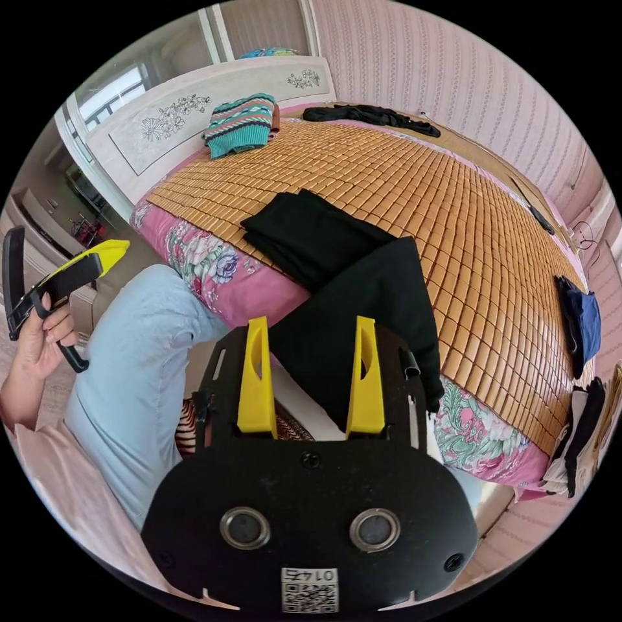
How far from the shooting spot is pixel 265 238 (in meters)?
0.268

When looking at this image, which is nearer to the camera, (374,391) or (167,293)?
(374,391)

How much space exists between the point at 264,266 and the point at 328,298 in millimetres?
122

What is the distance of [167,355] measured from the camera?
224 millimetres

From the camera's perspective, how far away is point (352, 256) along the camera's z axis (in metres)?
0.242

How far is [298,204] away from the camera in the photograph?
28.0 centimetres

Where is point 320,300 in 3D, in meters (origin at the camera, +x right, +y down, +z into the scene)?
(0.009, -0.019, 0.202)

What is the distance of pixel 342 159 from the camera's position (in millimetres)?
371

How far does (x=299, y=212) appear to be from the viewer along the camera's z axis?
0.278m

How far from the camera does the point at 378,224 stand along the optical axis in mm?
272

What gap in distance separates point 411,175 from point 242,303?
1.623ft

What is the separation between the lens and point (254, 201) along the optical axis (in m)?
0.321

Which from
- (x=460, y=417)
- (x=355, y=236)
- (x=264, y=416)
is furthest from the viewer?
(x=355, y=236)

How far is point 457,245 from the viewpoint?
0.815ft

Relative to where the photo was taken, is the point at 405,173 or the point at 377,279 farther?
the point at 405,173

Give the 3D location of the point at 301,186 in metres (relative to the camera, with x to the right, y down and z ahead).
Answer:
(-0.022, -0.277, 0.326)

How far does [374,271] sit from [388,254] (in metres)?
0.034

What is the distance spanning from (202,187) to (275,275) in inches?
17.10

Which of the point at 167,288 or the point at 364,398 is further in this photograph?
the point at 167,288

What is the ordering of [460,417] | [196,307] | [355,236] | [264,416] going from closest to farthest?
1. [264,416]
2. [460,417]
3. [355,236]
4. [196,307]

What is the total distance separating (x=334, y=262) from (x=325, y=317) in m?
0.087

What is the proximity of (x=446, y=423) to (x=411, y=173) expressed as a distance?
538 millimetres

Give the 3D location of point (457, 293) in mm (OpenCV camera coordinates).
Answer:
(216, -36, 217)
